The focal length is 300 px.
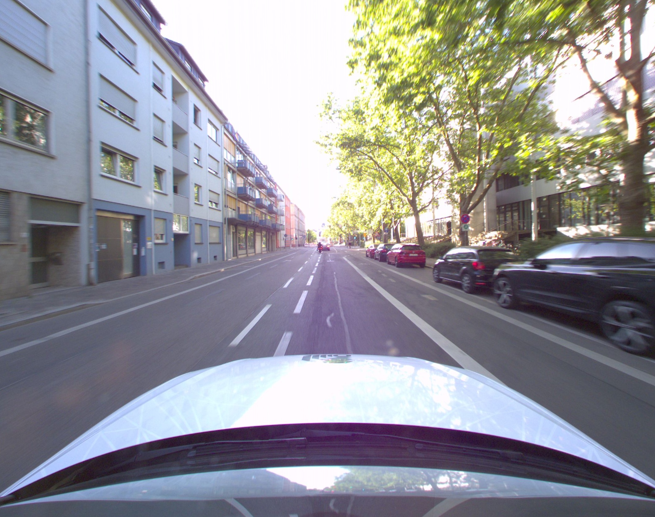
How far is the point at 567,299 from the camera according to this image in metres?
5.44

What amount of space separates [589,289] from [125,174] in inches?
676

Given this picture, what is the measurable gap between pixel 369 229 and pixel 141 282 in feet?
160

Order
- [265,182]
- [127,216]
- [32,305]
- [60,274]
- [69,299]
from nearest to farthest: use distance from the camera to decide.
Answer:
[32,305] < [69,299] < [60,274] < [127,216] < [265,182]

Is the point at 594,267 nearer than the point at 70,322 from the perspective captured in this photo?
Yes

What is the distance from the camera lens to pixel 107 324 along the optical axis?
616 cm

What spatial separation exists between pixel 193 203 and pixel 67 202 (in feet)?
32.7

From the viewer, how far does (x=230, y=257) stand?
28.4 metres

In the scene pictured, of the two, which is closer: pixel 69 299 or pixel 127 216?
pixel 69 299

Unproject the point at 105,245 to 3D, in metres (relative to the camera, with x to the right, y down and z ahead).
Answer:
(-9.49, -0.56, 12.62)

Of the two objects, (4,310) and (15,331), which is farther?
(4,310)

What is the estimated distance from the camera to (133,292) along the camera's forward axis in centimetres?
1080

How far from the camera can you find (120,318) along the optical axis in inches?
264

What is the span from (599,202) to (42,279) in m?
19.2

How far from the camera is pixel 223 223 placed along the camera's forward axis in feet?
85.1

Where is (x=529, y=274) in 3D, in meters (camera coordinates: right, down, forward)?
(4.20, 0.32, 6.37)

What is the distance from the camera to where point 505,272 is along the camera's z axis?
7110 mm

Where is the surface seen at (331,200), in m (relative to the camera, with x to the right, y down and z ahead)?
(0.71, -11.93, 61.79)

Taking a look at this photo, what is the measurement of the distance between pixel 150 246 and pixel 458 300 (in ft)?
48.1

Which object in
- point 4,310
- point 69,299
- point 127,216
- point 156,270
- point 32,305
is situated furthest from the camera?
point 156,270

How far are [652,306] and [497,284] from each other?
3.58 m

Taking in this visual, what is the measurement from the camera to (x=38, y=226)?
10.7 meters

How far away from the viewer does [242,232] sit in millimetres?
34352
